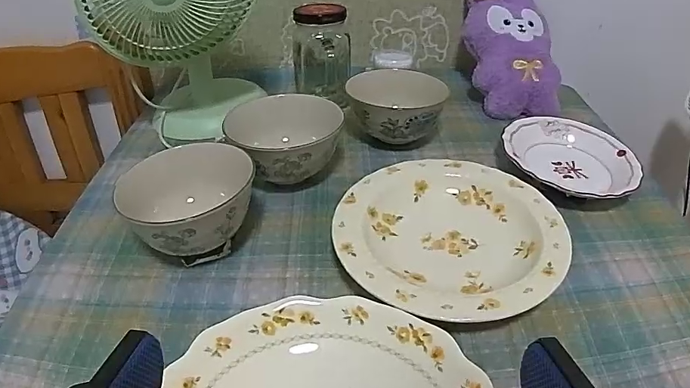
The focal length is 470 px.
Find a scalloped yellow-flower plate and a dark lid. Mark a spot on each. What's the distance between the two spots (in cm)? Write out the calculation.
Scalloped yellow-flower plate: at (445, 238), depth ~ 40.7 cm
Dark lid: at (319, 13), depth ~ 55.5 cm
Offset in the image plane ~ 29.8 cm
Depth offset = 55.5 - 40.7 = 14.8 cm
Straight-line distance = sqrt(offset in the image plane**2 + depth offset**2) = sqrt(29.8**2 + 14.8**2) = 33.3 cm
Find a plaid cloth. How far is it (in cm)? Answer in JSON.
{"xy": [646, 313], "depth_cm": 32.9}
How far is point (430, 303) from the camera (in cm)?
31.4
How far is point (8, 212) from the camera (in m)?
0.795
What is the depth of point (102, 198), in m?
0.478
